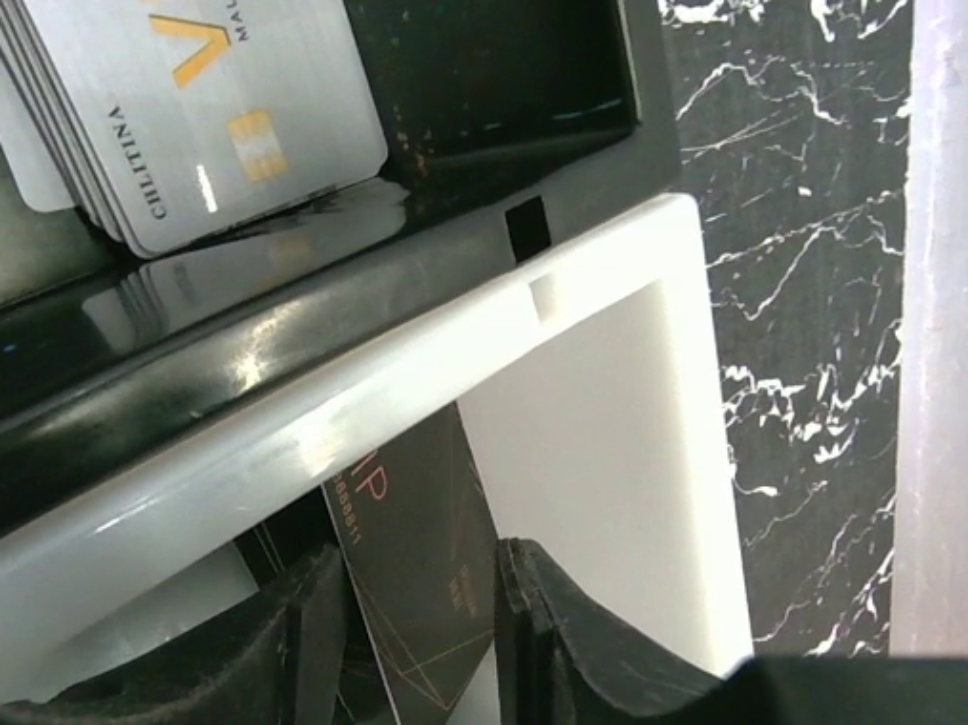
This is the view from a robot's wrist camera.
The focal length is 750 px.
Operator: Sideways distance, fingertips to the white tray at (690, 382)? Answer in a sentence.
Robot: The TCP must translate sideways to align with the white tray at (690, 382), by 46 mm right.
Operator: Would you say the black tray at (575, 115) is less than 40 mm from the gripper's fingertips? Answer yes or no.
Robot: No
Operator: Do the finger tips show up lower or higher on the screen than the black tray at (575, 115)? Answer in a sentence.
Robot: In the picture, the finger tips appear lower than the black tray at (575, 115).
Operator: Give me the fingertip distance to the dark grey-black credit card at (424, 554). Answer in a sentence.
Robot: Measured from the fingertips, the dark grey-black credit card at (424, 554) is 19 mm away.
